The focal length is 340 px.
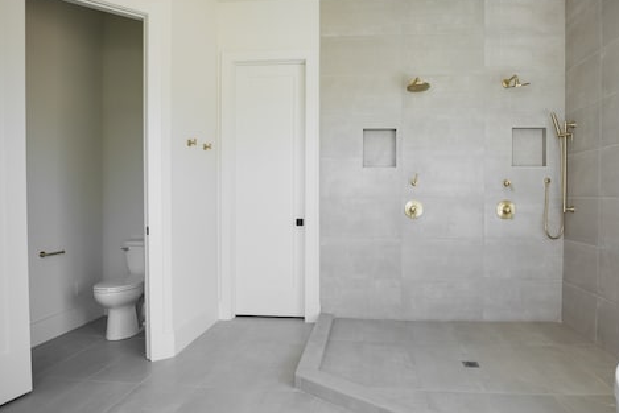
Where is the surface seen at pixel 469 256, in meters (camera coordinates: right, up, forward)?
(1.30, -0.40, 2.62)

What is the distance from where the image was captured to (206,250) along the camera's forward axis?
9.11 ft

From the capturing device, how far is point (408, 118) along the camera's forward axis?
8.72ft

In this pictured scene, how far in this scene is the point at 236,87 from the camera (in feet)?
9.74

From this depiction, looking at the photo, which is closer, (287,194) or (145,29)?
(145,29)

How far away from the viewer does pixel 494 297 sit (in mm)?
2600

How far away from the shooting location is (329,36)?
9.04 feet

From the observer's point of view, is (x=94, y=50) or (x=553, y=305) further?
(x=94, y=50)

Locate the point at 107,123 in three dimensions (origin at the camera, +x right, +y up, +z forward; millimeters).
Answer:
(-1751, 738, 3162)

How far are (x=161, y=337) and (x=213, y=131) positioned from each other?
1579mm

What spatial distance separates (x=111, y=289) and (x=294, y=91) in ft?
6.65

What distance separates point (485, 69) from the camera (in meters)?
2.54

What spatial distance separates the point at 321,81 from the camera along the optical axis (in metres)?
2.76

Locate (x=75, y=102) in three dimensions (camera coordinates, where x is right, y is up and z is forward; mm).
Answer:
(-1860, 847, 2921)

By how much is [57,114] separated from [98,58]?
66 cm

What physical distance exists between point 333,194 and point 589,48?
2.11 meters

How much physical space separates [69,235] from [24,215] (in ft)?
3.38

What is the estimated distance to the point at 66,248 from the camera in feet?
9.40

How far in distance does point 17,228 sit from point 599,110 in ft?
11.6

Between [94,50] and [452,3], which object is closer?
[452,3]

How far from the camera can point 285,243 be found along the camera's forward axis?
2.97 metres
